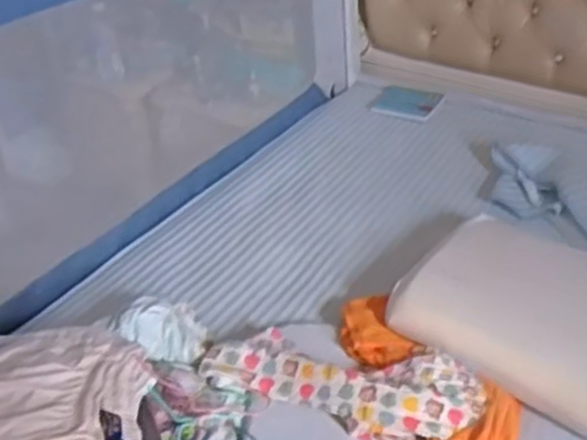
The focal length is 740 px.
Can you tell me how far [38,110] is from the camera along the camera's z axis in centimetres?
221.0

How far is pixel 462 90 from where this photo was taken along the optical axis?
6.440 feet

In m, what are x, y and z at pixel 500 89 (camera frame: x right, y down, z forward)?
(0.562, -0.356, 1.932)

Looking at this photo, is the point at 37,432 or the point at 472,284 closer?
the point at 37,432

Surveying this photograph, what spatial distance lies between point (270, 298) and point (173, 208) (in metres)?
0.34

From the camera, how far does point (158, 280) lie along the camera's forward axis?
4.839 ft

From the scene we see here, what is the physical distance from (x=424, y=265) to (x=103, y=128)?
4.289 feet

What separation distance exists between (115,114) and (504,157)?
3.816 ft

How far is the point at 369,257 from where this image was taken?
59.06 inches

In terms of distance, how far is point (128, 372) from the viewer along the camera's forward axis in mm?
1104

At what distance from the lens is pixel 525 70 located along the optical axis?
6.217ft

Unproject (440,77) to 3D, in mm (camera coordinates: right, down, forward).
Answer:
(410, -400, 2009)

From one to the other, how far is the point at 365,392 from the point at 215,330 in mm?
332

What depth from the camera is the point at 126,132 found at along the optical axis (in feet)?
7.43

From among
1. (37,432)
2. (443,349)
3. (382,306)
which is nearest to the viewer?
(37,432)

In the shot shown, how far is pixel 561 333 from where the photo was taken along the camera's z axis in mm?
1178

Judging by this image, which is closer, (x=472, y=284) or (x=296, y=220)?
(x=472, y=284)

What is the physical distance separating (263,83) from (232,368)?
99.1cm

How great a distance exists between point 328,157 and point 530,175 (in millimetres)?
488

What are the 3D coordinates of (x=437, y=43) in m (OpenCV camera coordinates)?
(0.398, -0.491, 1.990)

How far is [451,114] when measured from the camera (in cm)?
188.0

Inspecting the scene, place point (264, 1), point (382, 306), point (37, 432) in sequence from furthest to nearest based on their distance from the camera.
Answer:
point (264, 1), point (382, 306), point (37, 432)

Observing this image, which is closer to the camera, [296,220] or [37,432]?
[37,432]
